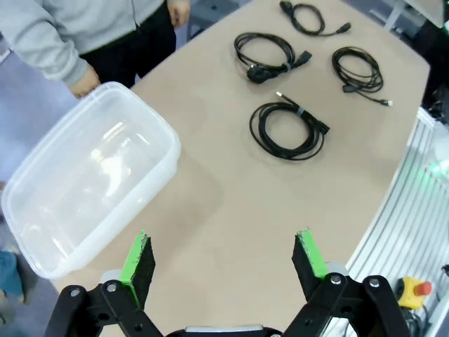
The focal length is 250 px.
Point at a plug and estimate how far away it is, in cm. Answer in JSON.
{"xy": [257, 75], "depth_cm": 53.5}
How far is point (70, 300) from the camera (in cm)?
7.9
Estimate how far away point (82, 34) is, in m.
0.509
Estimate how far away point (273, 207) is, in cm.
46.6
